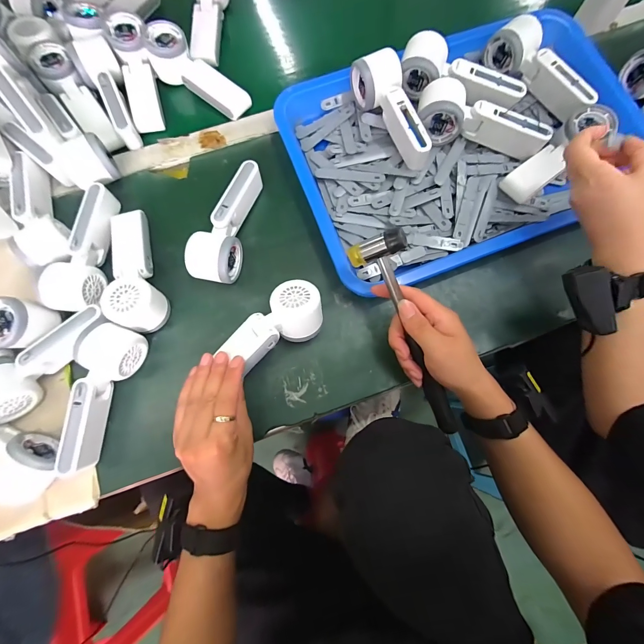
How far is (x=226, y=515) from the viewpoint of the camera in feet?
1.089

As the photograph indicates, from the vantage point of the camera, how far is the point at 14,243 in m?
0.371

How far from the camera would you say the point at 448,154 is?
1.392 feet

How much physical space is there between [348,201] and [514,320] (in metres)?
0.265

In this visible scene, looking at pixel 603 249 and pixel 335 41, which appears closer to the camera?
pixel 603 249

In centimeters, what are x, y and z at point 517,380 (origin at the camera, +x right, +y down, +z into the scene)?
(22.5, 6.7, 35.6)

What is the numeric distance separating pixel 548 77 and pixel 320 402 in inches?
21.05

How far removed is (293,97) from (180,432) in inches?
18.46

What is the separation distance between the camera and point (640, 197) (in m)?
0.294

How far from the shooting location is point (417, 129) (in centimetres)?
38.6

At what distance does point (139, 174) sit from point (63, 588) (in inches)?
32.01

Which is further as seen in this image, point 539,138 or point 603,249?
point 539,138

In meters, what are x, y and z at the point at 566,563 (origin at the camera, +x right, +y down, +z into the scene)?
(0.245, 0.242, 0.311)

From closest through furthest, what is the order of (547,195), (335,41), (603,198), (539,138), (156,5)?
(603,198), (539,138), (547,195), (156,5), (335,41)

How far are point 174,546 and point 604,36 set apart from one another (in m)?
0.973

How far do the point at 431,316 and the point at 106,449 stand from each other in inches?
16.37

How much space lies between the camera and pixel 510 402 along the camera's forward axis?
0.335 m

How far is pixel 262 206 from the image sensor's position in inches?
17.50

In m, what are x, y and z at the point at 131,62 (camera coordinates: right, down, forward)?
(-0.285, -0.389, 0.466)

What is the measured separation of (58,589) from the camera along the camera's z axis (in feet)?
1.977

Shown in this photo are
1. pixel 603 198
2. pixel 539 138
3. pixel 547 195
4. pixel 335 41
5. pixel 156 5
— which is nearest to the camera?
pixel 603 198

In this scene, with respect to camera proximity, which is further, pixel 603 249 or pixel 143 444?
pixel 143 444

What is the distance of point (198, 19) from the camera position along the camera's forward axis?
19.51 inches
